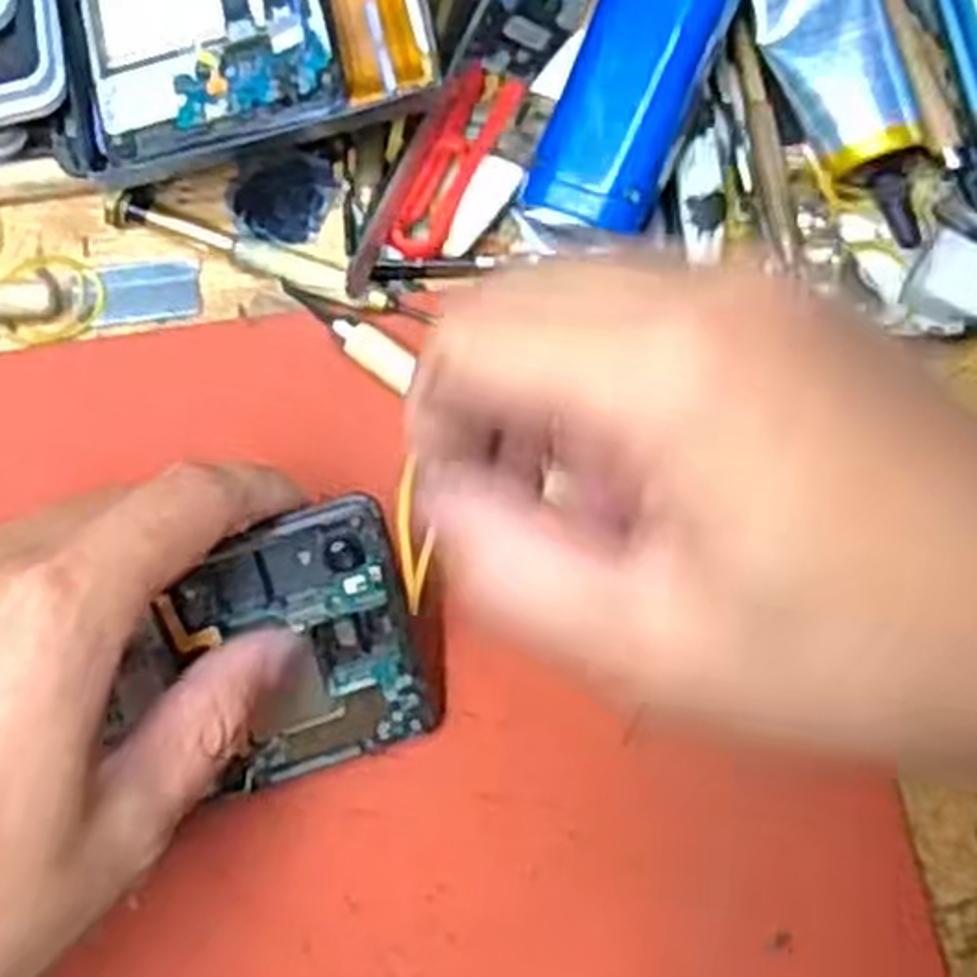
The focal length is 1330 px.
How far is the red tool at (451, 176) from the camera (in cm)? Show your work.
Edge pixels: (489, 71), (408, 263)
Real size parallel to the image plane ≈ 6.3 cm
Size in the image = √((489 - 408)² + (263 - 71)²) = 208 px
Distance = focal length · real size / size in the image = 1330 · 6.3 / 208 = 40.3 cm
